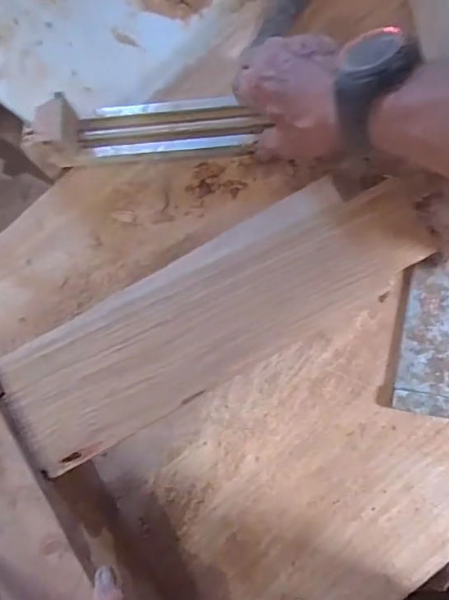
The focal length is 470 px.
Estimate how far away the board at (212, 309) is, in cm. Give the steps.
Edge pixels: (15, 422), (412, 197)
Actual size ≈ 39.1 cm
Size in pixels = √((412 − 15)² + (422 − 197)²) = 456 px
Depth = focal length × actual size ÷ size in pixels = 470 × 39.1 ÷ 456 = 40.3 cm
